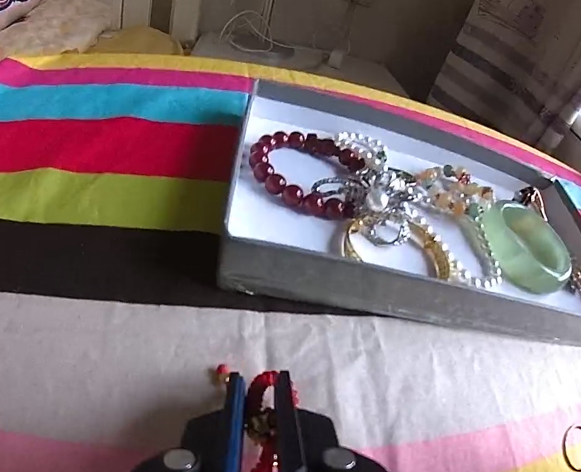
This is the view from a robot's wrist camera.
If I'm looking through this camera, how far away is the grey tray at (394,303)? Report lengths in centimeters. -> The camera is 16.6 centimeters from the grey tray at (394,303).
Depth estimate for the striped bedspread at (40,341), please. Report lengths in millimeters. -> That's 126 millimeters.
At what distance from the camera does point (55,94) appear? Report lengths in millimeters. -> Roughly 263 millimeters.
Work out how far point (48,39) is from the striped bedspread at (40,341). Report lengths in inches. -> roughly 29.3 inches
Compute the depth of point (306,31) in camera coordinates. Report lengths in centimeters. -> It's 95.2 centimeters away.
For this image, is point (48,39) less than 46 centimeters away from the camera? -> No.
